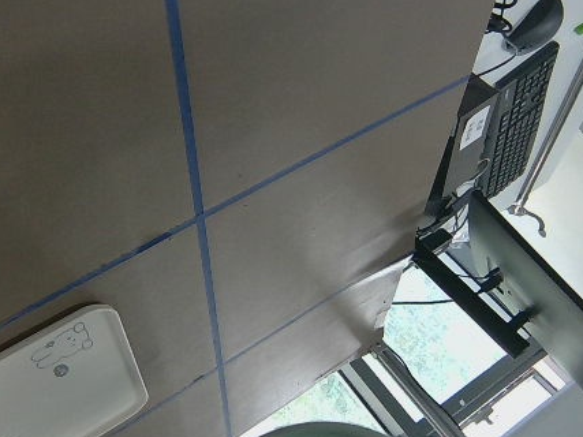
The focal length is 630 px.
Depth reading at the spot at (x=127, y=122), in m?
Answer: Roughly 0.507 metres
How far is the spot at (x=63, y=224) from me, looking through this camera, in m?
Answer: Roughly 0.544 metres
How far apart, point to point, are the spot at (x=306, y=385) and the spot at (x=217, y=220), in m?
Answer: Roughly 0.762 metres
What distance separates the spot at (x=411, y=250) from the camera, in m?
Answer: Roughly 1.150 metres
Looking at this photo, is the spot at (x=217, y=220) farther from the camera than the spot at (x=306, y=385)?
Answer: No
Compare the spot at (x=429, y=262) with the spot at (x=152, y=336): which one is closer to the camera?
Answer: The spot at (x=152, y=336)
